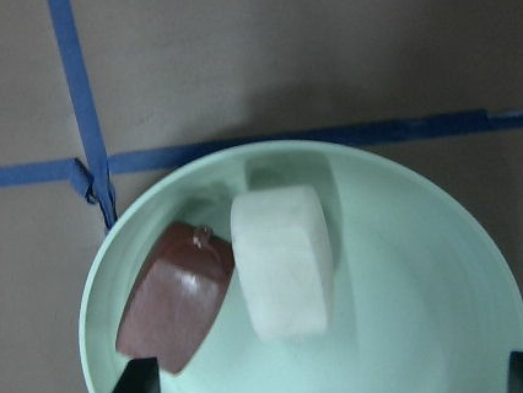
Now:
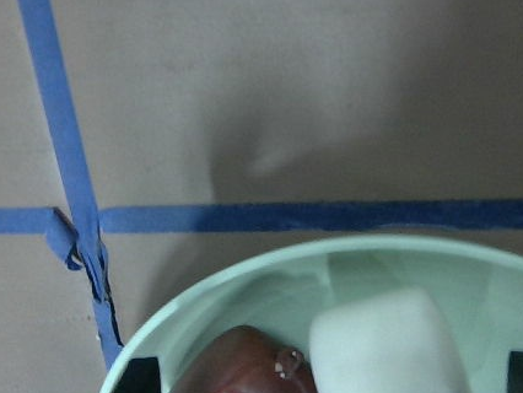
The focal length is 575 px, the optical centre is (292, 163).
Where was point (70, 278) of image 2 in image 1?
[88, 212]
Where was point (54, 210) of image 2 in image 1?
[75, 160]
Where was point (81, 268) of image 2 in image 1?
[96, 204]
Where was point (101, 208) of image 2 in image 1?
[109, 154]
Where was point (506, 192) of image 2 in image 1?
[385, 114]
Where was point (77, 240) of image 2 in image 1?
[93, 181]
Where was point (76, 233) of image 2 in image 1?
[92, 177]
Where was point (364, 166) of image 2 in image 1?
[289, 105]
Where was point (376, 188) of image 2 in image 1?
[299, 120]
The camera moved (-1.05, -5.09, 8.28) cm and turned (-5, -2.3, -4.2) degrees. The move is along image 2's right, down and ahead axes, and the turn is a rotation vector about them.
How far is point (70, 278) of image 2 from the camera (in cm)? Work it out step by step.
Same point in image 1: (88, 212)
Lens distortion: small
With the camera's turn undone = (88, 212) rotated by (5, 2.3, 4.2) degrees = (113, 147)
Shift in y = 147 - 278 = -131 px
Pixels from centre = 147 - 163 = -16 px
Depth = (focal length · move down - pixels from centre · move ahead) / shift = (575 · (-5.09) - (-16) · 8.28) / (-131) = (-2926.75 - (-132.48)) / (-131) = -2794.27 / (-131) = 21.3 cm
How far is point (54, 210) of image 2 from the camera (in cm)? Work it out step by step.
Same point in image 1: (75, 160)
Lens distortion: small
With the camera's turn undone = (75, 160) rotated by (5, 2.3, 4.2) degrees = (103, 95)
Shift in y = 95 - 210 = -115 px
Pixels from centre = 95 - 163 = -68 px
Depth = (focal length · move down - pixels from centre · move ahead) / shift = (575 · (-5.09) - (-68) · 8.28) / (-115) = (-2926.75 - (-563.04)) / (-115) = -2363.71 / (-115) = 20.6 cm
